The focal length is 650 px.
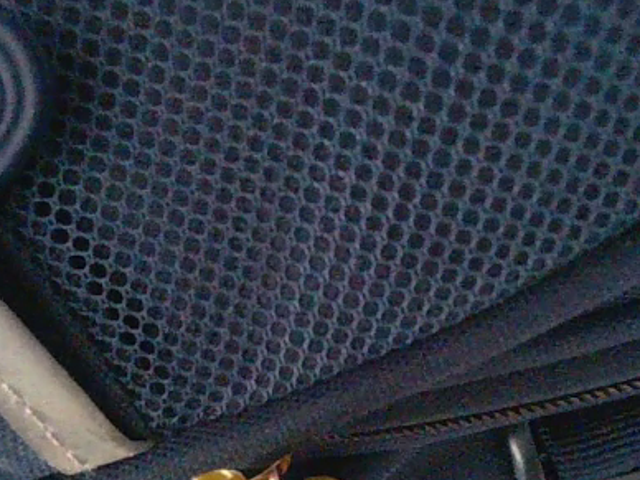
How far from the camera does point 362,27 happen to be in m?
0.066

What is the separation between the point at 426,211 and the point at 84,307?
0.134 ft

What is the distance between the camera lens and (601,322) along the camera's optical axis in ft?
0.260

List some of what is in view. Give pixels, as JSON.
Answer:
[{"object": "mesh panel", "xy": [393, 134]}]

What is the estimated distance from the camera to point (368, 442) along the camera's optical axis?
8.3 centimetres

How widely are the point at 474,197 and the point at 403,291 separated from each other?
0.50 inches

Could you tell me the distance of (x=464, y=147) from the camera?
69 mm

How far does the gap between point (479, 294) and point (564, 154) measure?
0.057 ft

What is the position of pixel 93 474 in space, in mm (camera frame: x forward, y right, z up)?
(77, -28, -29)

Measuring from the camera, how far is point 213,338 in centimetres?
7.6

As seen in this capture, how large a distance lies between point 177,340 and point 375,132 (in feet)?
0.110

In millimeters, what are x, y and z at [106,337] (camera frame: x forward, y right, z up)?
(77, -26, -12)

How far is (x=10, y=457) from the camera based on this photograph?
0.076 m

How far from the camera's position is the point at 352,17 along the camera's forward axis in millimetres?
66

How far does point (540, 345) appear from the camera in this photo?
0.259 ft
